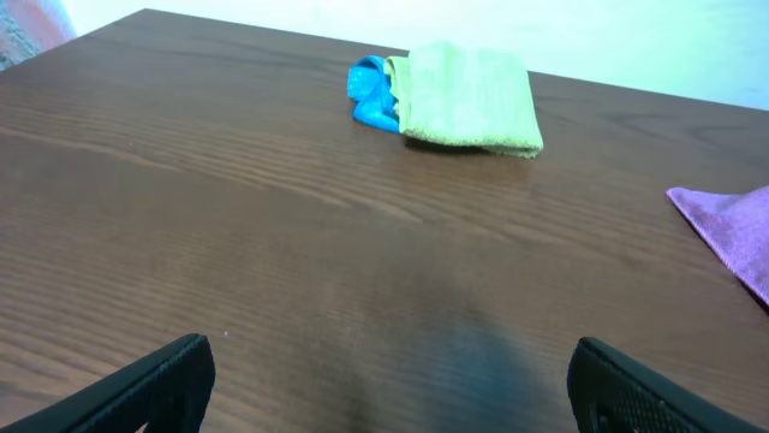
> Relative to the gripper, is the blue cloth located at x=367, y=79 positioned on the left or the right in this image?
left
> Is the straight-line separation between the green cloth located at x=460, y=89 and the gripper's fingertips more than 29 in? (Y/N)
N
